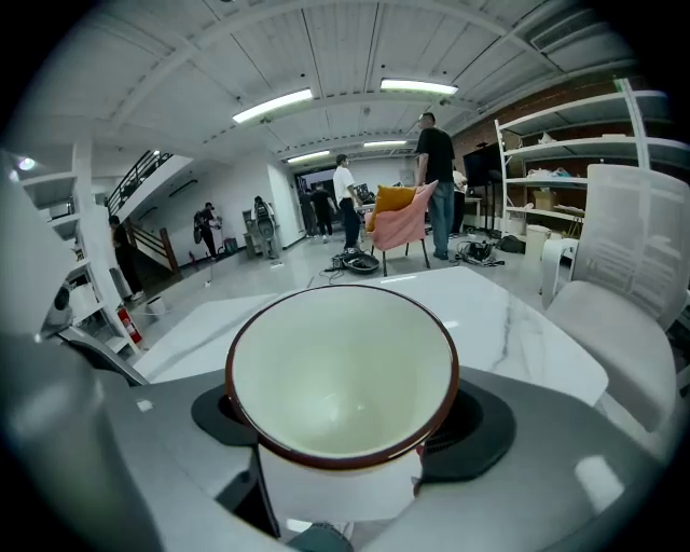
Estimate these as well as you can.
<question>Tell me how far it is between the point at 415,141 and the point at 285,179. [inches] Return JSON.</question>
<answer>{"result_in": 170.9}</answer>
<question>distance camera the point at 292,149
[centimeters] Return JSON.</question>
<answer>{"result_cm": 386.9}</answer>
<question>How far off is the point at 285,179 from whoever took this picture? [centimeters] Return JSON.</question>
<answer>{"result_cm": 464.4}</answer>
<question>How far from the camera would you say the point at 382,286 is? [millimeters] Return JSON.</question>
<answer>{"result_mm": 454}</answer>
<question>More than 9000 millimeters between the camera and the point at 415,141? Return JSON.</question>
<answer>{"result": false}</answer>
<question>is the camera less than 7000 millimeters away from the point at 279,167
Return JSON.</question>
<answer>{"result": true}</answer>
